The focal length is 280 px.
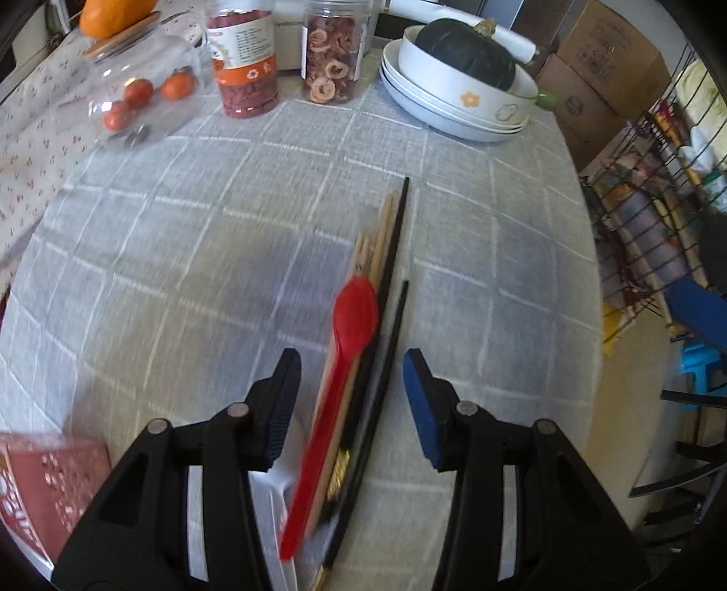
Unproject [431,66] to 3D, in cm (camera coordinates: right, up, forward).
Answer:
(6.8, 18.6, 17.4)

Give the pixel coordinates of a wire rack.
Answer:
(659, 205)

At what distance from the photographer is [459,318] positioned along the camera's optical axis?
0.177 meters

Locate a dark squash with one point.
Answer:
(468, 50)

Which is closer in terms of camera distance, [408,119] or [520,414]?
[520,414]

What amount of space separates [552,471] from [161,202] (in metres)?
0.268

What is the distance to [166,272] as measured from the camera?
0.162 meters

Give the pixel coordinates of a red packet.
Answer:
(46,482)

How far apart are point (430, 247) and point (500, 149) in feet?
0.546

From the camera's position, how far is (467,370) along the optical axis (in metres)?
0.166

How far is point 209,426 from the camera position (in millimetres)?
67

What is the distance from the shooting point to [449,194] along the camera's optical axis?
0.210 m

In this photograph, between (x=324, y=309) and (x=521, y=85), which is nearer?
(x=324, y=309)

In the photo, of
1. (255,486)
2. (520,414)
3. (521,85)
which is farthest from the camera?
(521,85)

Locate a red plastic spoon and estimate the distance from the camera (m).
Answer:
[350,328], 0.153 m

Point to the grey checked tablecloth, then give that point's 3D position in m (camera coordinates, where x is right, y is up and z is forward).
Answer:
[182,255], at (-0.116, 0.022, 0.167)

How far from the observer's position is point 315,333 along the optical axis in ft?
0.535

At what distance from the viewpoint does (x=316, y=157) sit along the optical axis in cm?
20.5

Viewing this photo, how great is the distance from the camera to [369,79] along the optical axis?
256 mm

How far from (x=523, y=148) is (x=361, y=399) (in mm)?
314

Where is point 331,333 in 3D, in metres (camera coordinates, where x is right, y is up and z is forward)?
(-0.011, -0.028, 0.164)

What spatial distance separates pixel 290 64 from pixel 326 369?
296 millimetres
